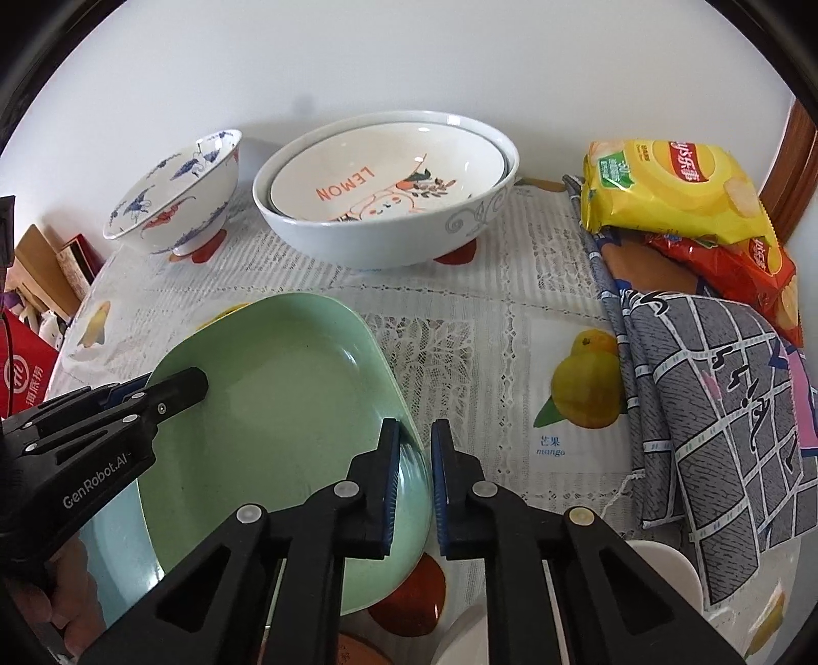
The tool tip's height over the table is 34 millimetres.
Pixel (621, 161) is 72 millimetres above the table.
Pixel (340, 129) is 61 millimetres above the table.
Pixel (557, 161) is 16 millimetres above the table.
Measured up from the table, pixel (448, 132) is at 54 millimetres.
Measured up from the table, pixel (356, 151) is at 38 millimetres.
